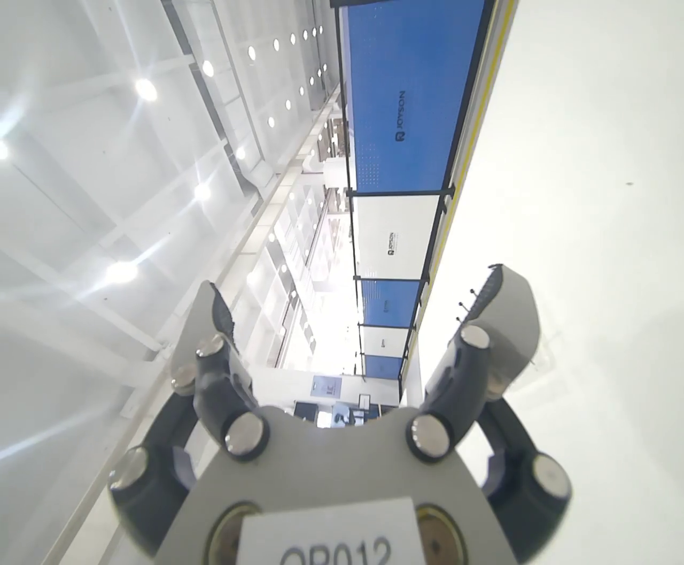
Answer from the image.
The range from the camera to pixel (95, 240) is 263.0 cm.
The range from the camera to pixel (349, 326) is 688.4 cm.
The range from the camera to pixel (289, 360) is 672.6 cm.
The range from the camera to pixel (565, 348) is 20.9 cm.
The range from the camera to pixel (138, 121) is 281.1 cm.
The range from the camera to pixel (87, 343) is 269.1 cm.
